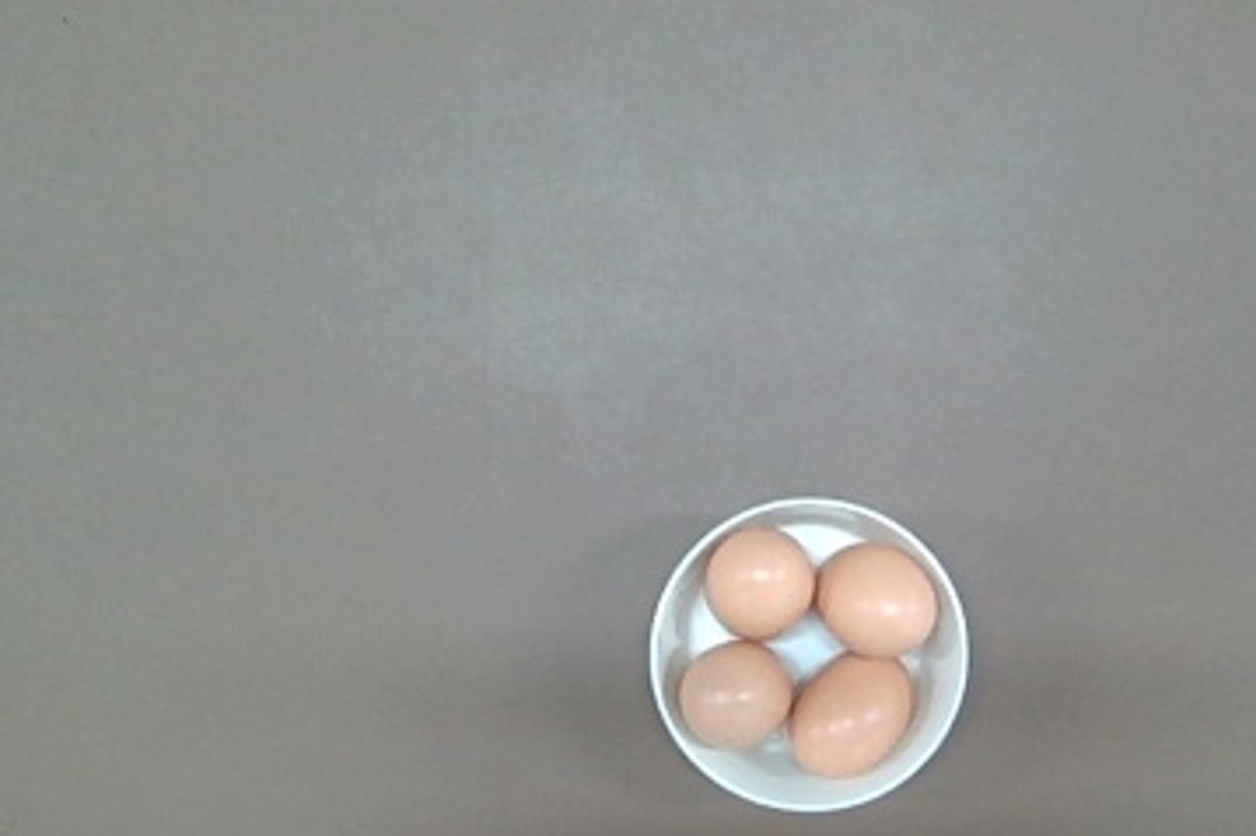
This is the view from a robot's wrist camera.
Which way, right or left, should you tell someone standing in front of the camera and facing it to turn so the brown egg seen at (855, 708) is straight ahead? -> left
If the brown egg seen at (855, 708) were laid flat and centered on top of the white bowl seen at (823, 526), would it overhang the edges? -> no
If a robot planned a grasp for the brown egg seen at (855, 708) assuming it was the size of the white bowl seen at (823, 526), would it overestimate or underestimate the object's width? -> overestimate
